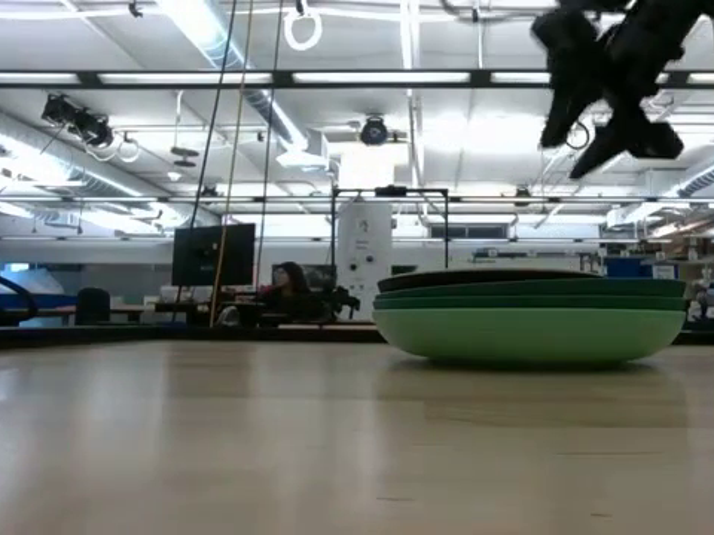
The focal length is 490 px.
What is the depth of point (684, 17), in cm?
42.5
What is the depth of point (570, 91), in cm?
43.0
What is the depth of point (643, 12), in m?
0.426
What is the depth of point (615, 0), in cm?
46.4
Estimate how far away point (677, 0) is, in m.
0.421
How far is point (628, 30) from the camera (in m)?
0.427
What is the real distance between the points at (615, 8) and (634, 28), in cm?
6.8
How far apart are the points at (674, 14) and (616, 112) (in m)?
0.090
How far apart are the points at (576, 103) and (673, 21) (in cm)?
11.4
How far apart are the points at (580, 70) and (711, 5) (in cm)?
15.6
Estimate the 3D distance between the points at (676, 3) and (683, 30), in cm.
2.4
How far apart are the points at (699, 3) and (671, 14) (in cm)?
3.1
